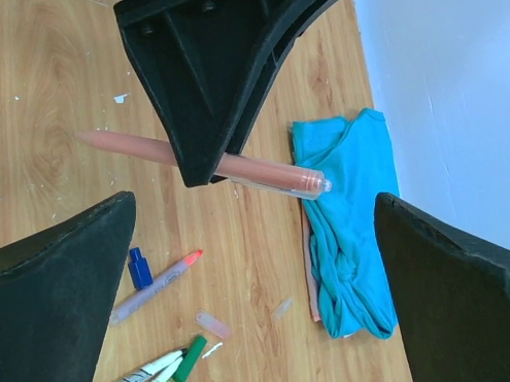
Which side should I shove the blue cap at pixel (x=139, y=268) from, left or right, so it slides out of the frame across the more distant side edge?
Left
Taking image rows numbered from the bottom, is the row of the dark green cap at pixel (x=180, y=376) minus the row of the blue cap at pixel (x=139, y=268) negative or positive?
Negative
